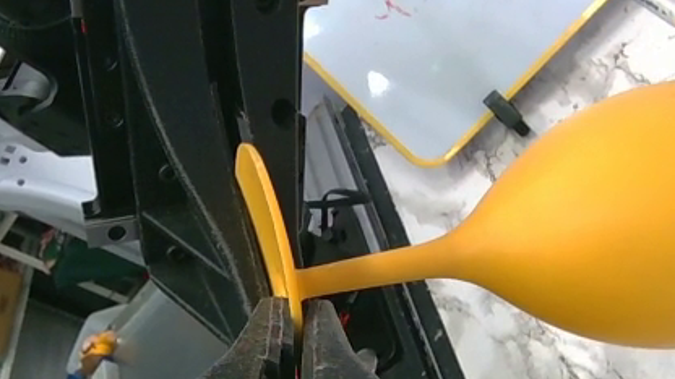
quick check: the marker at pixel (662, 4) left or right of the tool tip right
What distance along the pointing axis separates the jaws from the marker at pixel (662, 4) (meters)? 0.32
